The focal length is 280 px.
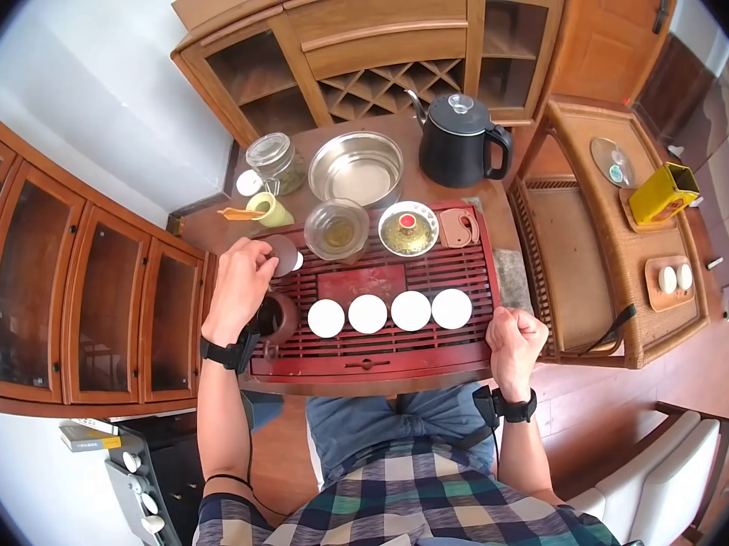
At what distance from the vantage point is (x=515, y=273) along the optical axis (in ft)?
1.398

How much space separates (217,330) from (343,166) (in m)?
0.388

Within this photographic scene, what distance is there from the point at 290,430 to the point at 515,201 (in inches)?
51.23

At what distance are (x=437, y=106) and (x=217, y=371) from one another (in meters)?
0.512

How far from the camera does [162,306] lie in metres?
1.128

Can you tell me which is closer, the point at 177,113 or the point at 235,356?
the point at 235,356

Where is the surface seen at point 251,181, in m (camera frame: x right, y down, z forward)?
(-0.252, -0.203, 0.566)

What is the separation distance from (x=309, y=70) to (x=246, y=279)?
33.81 inches

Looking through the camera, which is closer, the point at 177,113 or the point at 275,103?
the point at 177,113

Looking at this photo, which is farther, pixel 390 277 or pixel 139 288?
pixel 139 288

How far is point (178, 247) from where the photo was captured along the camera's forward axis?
3.279 ft

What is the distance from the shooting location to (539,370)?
937 mm

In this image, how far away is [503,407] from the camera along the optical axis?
0.328 m

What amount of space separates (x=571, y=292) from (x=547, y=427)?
1.818ft

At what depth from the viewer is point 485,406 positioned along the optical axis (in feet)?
1.133

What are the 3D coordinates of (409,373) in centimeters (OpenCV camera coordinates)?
(6.7, 14.8, 39.3)

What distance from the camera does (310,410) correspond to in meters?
0.554

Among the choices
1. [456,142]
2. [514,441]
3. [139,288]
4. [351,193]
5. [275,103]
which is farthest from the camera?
[275,103]

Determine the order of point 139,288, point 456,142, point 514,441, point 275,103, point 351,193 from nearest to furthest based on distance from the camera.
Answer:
1. point 514,441
2. point 456,142
3. point 351,193
4. point 139,288
5. point 275,103

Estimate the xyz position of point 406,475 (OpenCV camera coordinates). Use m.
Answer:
(0.061, 0.299, 0.331)

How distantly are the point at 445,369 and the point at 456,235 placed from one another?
0.207 meters

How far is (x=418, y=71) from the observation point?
0.961 m

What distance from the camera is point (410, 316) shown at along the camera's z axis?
0.371 m
